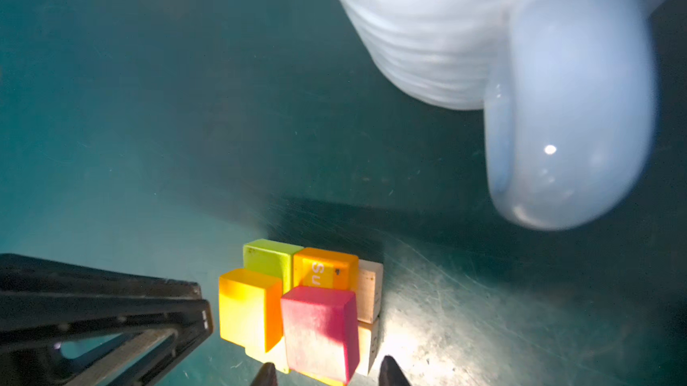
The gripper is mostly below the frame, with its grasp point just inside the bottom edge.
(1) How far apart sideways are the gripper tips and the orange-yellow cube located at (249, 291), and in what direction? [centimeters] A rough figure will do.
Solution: Left by 3 cm.
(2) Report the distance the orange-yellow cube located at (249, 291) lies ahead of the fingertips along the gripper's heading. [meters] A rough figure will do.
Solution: Approx. 0.04 m.
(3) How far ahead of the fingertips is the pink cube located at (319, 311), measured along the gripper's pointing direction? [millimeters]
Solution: Approx. 19 mm.
